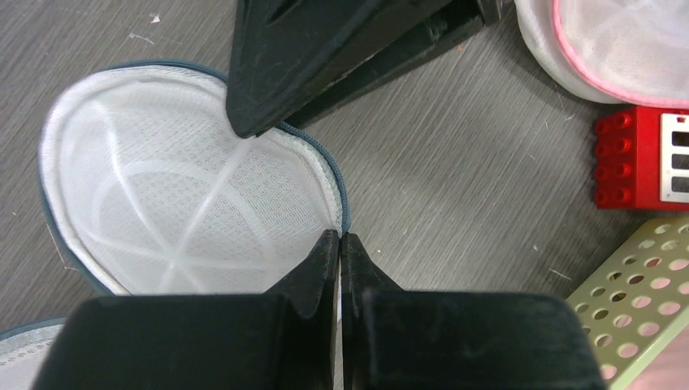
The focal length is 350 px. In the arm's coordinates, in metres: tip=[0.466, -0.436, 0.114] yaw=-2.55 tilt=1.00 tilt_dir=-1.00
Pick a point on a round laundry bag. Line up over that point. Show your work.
Round laundry bag: pixel (192, 209)
Going straight down, the gripper lands at: (336, 240)
Gap right in the image ≈ -0.061 m
Gap up in the image ≈ 0.012 m
Image right, in the arm's axes = (cos(yaw), sin(yaw)) = (cos(-2.55), sin(-2.55)) = (-0.830, -0.558)
Image up, in the arm's axes = (-sin(yaw), cos(yaw)) = (0.558, -0.830)
Move = gap right × image right + gap up × image up = -0.061 × (-0.830, -0.558) + 0.012 × (0.558, -0.830) = (0.057, 0.024) m
Goal = tip + move = (0.466, -0.436) + (0.057, 0.024) = (0.523, -0.412) m
Length of the move = √(0.057² + 0.024²) = 0.062 m
Already lined up (within 0.02 m)? 0.062 ≥ 0.02, so no
